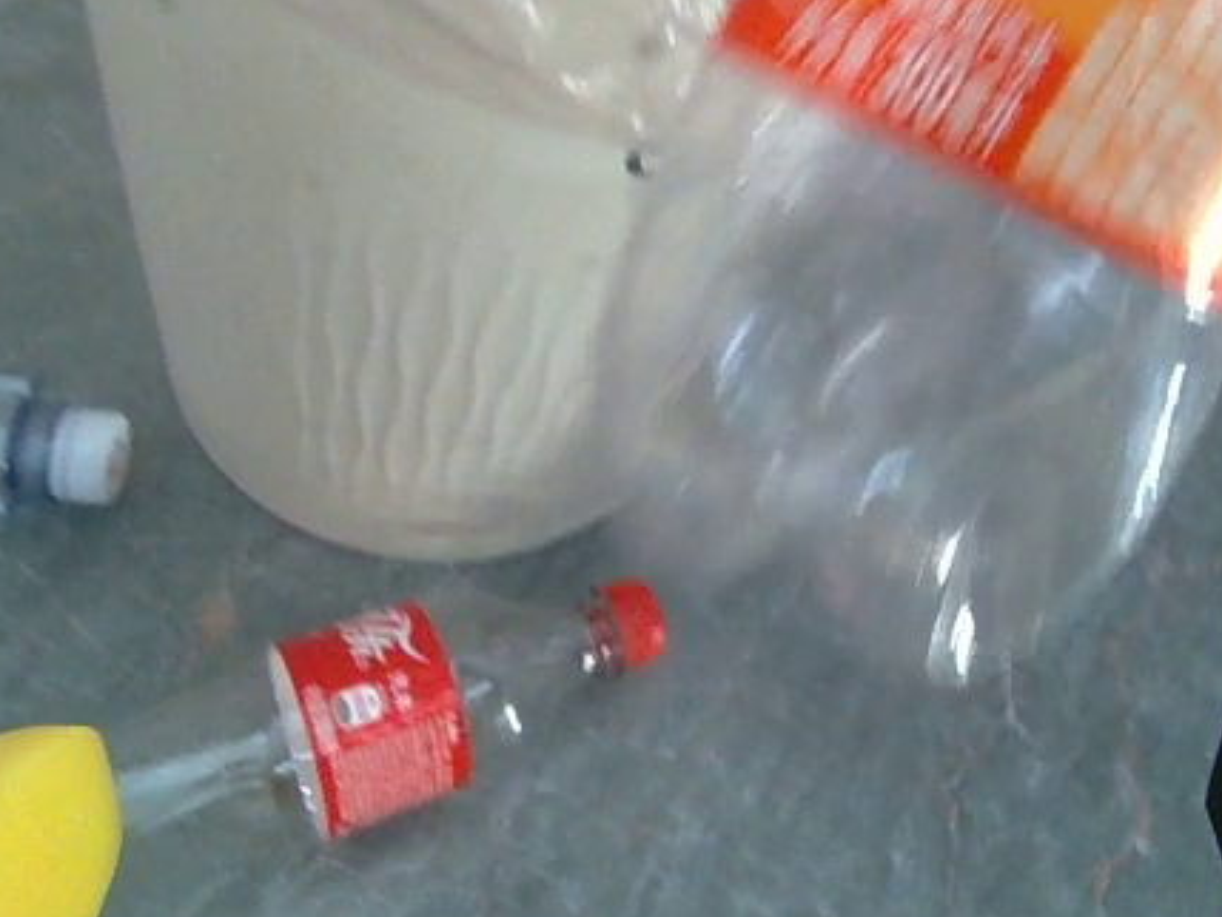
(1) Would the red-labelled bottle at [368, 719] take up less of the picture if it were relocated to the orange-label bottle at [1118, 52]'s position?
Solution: No.
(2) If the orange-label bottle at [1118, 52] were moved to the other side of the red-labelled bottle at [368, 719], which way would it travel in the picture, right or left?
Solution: Left.
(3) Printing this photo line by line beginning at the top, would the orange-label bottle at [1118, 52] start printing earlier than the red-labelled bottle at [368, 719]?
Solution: Yes.
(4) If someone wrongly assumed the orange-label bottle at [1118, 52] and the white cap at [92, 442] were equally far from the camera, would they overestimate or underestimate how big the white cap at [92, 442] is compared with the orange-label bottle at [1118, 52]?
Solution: Underestimate.
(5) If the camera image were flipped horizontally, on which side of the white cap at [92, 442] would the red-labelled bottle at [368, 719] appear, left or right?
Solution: Left.
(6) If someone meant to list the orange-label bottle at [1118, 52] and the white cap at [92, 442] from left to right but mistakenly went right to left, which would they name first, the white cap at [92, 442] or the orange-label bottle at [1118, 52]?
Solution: The orange-label bottle.
